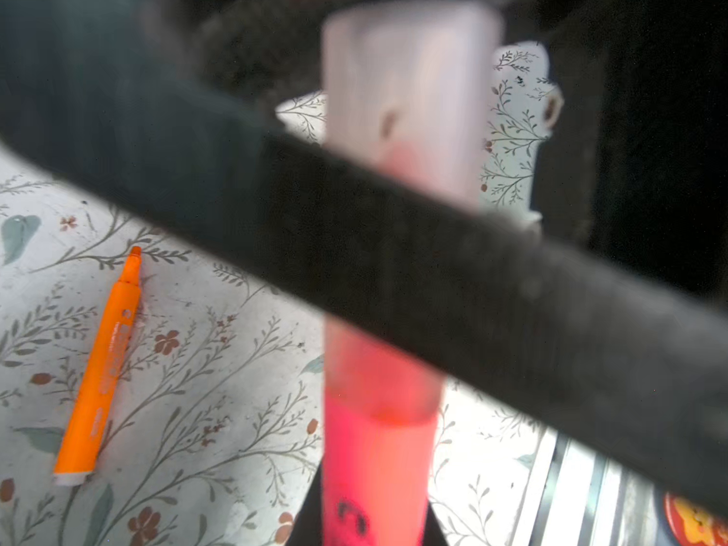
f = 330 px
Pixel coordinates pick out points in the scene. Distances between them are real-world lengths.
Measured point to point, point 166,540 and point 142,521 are 0.008 m apart.
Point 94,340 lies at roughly 0.190 m from the camera.
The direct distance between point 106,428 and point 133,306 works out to 0.063 m.
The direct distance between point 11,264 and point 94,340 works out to 0.069 m.
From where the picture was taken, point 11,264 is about 0.197 m away.
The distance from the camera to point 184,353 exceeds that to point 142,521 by 0.132 m.
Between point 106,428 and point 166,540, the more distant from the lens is point 106,428.
